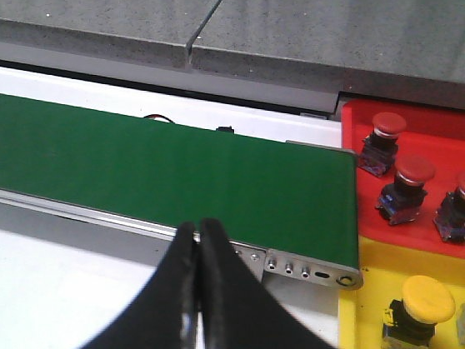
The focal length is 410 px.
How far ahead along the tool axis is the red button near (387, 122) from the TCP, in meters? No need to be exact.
~0.36 m
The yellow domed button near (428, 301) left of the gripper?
No
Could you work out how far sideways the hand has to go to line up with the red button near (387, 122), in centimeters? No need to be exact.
22 cm to the right
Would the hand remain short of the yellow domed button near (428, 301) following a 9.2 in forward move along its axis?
No
